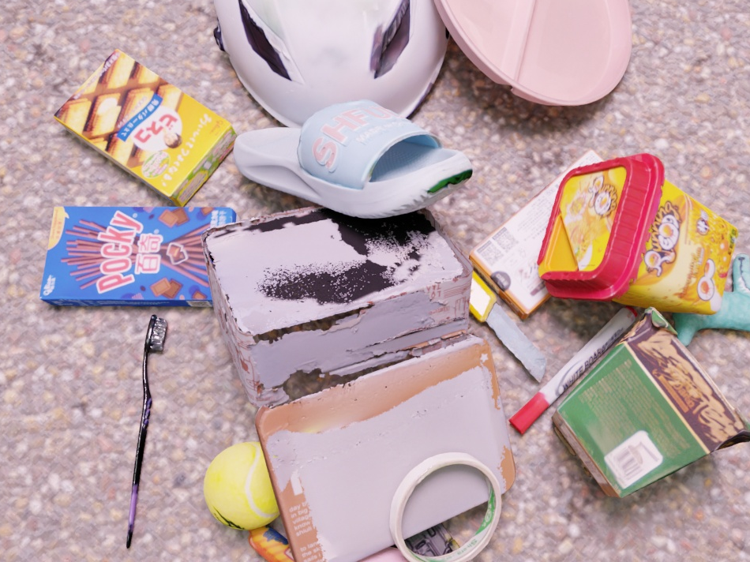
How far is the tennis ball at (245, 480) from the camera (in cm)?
55.8
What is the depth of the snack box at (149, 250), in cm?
62.8
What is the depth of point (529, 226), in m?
0.630
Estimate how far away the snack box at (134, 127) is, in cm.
66.0
